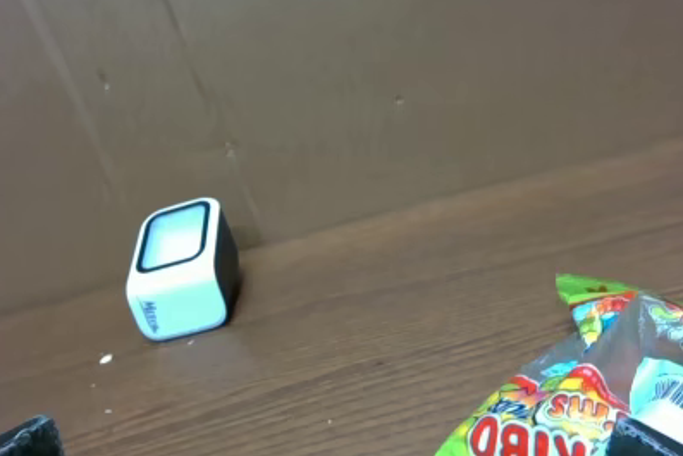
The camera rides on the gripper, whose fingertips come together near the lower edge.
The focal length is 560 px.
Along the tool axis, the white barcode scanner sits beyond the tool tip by 37.7 centimeters.
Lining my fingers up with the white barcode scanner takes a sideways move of 13.4 centimeters to the left.
